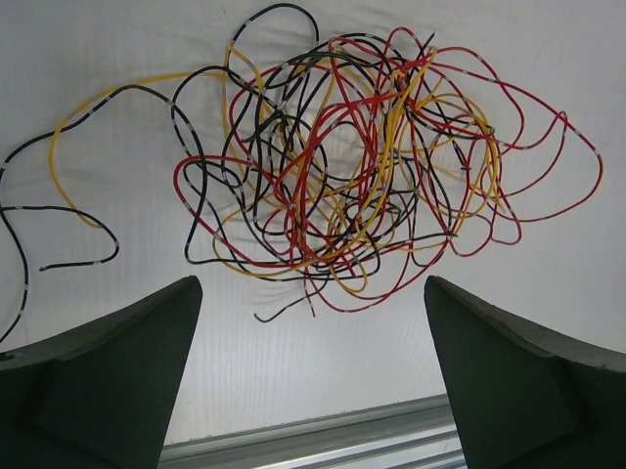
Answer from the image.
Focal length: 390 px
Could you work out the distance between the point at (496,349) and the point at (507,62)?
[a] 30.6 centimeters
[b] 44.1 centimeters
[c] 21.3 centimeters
[c]
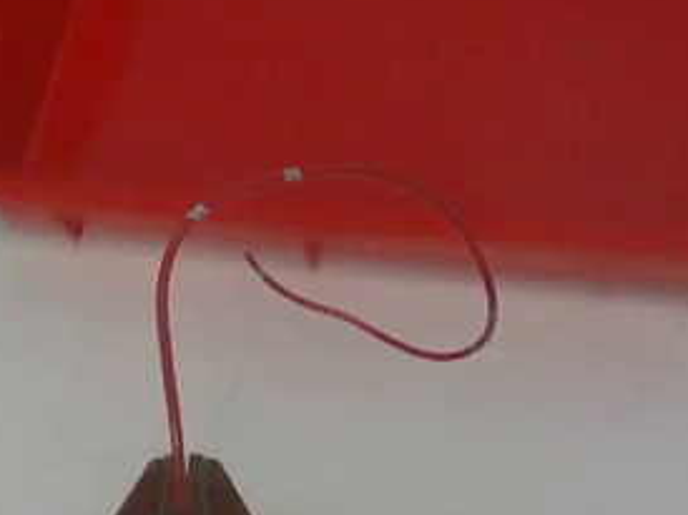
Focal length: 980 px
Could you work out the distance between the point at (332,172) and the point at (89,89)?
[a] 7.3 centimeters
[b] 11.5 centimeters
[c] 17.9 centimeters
[c]
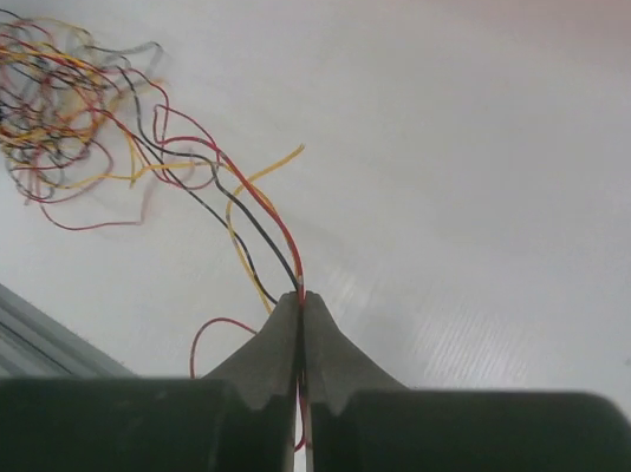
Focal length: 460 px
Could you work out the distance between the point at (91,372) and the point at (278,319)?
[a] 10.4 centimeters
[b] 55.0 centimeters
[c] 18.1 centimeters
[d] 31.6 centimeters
[d]
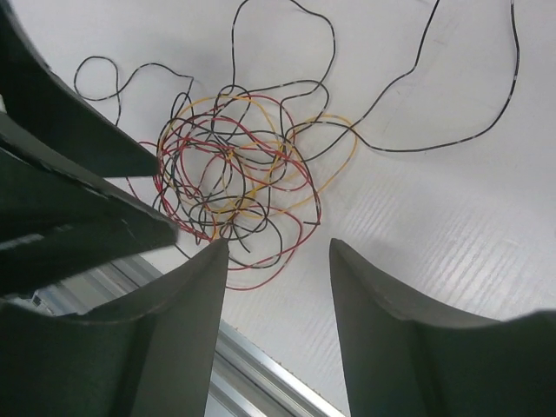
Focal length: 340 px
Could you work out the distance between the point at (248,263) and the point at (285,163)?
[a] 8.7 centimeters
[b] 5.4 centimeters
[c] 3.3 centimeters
[a]
